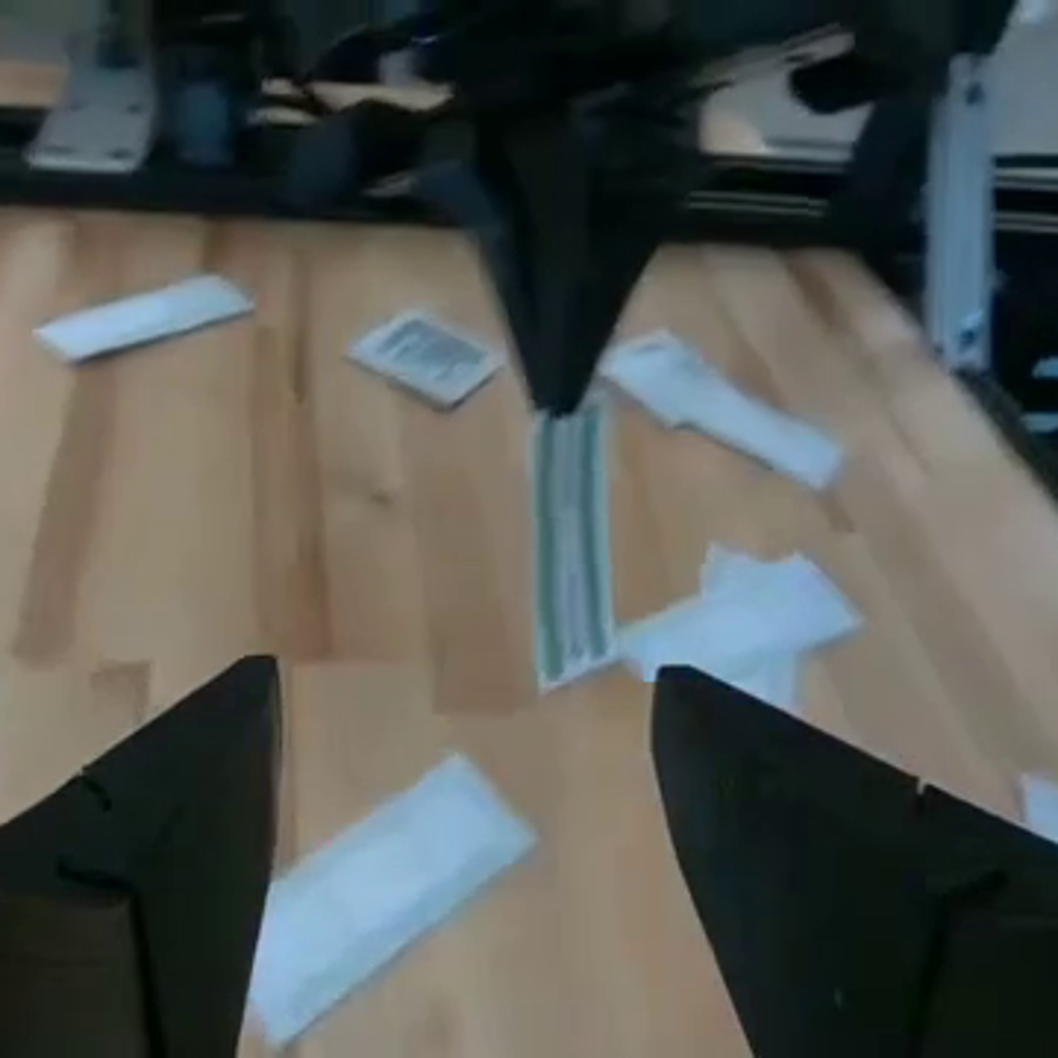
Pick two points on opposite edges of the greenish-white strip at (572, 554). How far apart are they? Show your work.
Real size ≈ 8.4 cm
Edge pixels: (570, 416), (575, 677)
Apparent size = √((575 - 570)² + (677 - 416)²) = 261 px
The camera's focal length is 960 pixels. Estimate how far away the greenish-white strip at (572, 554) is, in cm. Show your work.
Distance from the camera = focal length × real size / apparent size = 960 × 8.4 / 261 = 30.9 cm
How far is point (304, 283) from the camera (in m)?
0.45
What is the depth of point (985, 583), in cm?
35.8
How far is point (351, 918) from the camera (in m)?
0.25
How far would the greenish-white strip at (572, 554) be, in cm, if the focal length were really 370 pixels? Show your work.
Distance from the camera = focal length × real size / apparent size = 370 × 8.4 / 261 = 11.9 cm
